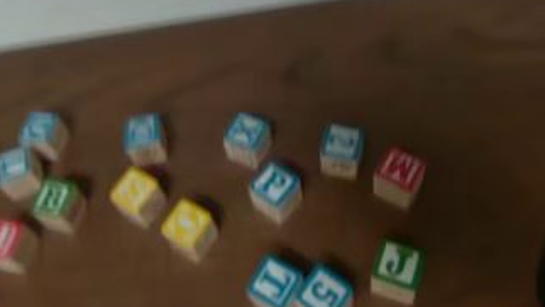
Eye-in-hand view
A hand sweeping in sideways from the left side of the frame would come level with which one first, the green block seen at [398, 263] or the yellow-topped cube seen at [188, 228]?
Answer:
The yellow-topped cube
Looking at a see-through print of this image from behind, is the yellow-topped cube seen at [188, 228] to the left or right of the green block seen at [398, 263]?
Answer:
Right
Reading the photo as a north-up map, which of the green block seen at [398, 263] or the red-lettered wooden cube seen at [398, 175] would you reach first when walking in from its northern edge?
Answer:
The red-lettered wooden cube
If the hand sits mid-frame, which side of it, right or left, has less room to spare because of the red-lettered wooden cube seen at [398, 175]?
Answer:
Right
